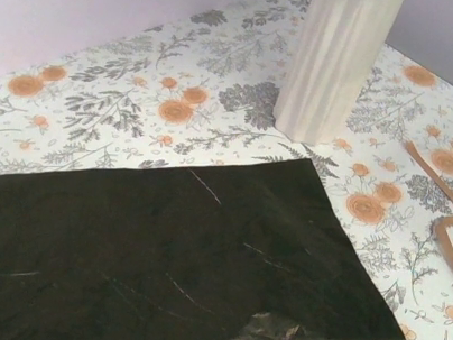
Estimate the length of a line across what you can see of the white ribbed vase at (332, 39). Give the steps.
Actual span ≈ 7.5 cm
Opposite edges: (303, 28), (376, 56)
Span in pixels = sqrt((376 - 303)^2 + (56 - 28)^2) = 78 px
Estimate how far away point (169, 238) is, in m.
0.456
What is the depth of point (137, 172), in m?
0.505
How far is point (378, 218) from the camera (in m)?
0.502
